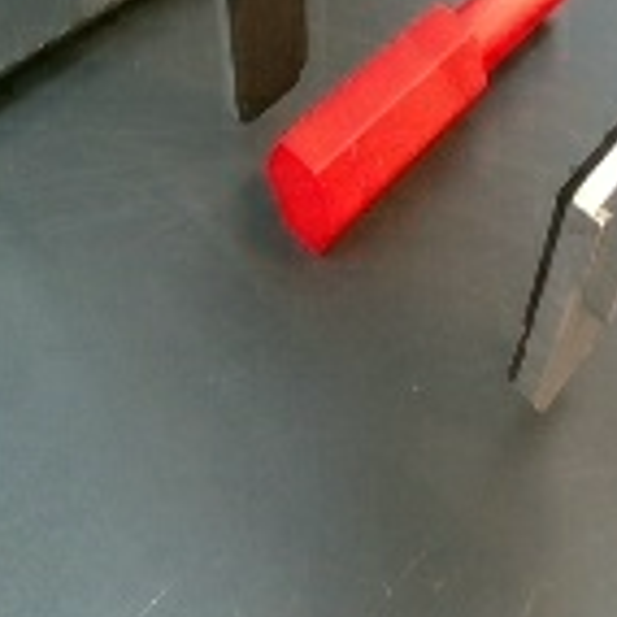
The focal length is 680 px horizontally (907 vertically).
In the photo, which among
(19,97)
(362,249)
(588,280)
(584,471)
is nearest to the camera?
(588,280)

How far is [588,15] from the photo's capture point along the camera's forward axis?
0.20m

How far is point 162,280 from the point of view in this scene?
158 mm

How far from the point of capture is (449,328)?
14.8 cm

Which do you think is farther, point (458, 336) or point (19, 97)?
point (19, 97)

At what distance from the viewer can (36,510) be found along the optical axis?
0.432 ft

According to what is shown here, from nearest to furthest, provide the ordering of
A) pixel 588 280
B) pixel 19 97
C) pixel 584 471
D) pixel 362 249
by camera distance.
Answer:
pixel 588 280 → pixel 584 471 → pixel 362 249 → pixel 19 97

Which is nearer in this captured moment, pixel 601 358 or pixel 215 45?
pixel 601 358

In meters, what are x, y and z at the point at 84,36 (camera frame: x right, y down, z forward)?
(-0.064, -0.059, 0.202)

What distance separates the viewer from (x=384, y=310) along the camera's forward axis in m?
0.15

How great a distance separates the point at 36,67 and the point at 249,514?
12.2cm

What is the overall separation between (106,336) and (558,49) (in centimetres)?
13.7

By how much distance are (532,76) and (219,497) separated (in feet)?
0.40

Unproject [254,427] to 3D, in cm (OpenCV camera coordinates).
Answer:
(-1.1, 1.8, 13.8)

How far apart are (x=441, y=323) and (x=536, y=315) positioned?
3.3 cm

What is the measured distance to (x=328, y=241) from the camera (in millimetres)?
153

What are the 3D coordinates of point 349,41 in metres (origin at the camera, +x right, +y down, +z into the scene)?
(0.012, -0.057, 0.197)

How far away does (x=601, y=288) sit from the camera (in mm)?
108

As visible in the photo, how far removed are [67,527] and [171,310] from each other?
42 mm

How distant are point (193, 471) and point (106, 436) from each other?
1.9 cm

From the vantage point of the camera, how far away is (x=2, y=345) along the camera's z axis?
0.15 metres

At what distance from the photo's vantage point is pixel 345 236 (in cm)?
16.2
